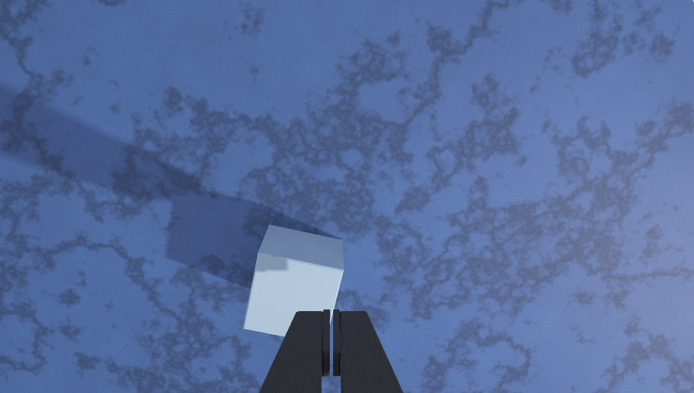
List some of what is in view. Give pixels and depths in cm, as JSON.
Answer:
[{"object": "cube", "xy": [293, 278], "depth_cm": 15.2}]

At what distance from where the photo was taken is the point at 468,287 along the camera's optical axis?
0.601 feet

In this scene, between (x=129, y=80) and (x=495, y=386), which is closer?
(x=129, y=80)

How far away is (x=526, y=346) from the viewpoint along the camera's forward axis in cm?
19.0

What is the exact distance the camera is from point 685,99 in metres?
0.166

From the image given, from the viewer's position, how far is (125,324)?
18.4cm

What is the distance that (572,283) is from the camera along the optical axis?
0.184 m

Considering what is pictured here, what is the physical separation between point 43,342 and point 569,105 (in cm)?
20.7

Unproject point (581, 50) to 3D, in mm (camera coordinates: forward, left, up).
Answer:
(161, -76, 47)

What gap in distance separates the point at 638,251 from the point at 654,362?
0.048 m

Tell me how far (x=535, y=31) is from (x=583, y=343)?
0.118 m

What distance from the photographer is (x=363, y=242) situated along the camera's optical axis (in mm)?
178

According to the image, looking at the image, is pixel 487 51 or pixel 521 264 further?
pixel 521 264

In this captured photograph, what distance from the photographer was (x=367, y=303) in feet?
0.604

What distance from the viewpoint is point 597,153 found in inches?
6.71

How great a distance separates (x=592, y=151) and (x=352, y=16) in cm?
9.3

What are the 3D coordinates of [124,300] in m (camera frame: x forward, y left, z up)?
(0.182, 0.081, -0.038)

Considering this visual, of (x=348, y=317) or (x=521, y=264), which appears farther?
(x=521, y=264)
